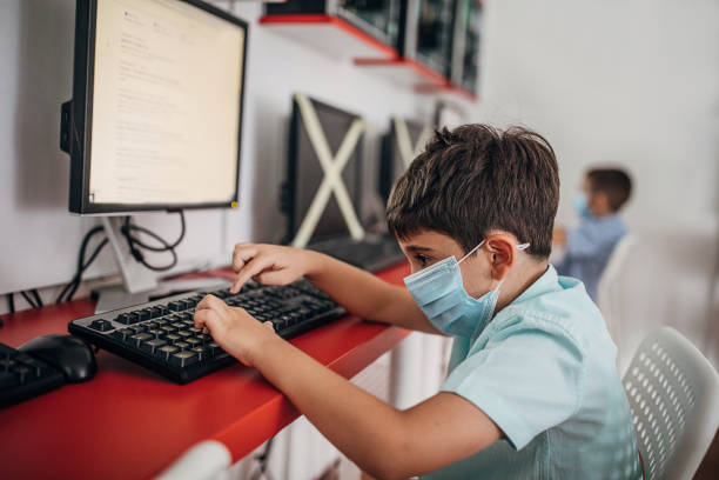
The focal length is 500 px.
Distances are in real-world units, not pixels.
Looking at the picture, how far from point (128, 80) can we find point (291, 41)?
0.71m

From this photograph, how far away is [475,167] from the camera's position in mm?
652

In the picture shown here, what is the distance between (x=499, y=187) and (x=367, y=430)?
0.35 m

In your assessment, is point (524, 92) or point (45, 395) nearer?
point (45, 395)

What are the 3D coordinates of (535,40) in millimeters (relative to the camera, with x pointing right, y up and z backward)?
(1090, 1235, -3098)

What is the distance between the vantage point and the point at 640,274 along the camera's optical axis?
2.97 meters

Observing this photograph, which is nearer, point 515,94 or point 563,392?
point 563,392

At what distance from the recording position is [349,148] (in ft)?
4.69

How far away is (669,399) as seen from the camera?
673 millimetres

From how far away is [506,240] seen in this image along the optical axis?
627mm

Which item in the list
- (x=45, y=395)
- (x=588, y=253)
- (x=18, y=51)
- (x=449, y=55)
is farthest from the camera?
(x=588, y=253)

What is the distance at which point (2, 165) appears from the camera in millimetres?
702

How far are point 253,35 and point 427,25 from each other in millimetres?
864

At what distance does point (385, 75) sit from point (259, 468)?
4.53 feet

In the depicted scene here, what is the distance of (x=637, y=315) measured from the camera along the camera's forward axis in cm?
299

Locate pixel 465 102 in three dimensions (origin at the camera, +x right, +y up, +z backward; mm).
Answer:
(609, 784, -2859)

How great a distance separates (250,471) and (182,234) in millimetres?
734

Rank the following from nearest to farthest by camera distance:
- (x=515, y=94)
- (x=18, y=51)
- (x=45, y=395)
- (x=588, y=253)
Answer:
(x=45, y=395)
(x=18, y=51)
(x=588, y=253)
(x=515, y=94)

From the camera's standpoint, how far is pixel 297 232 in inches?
47.5

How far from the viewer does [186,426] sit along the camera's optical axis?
1.40 feet

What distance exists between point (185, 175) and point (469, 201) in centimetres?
50

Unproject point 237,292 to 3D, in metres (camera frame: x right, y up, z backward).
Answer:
(-0.18, -0.08, -0.75)

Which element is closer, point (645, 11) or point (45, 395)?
point (45, 395)
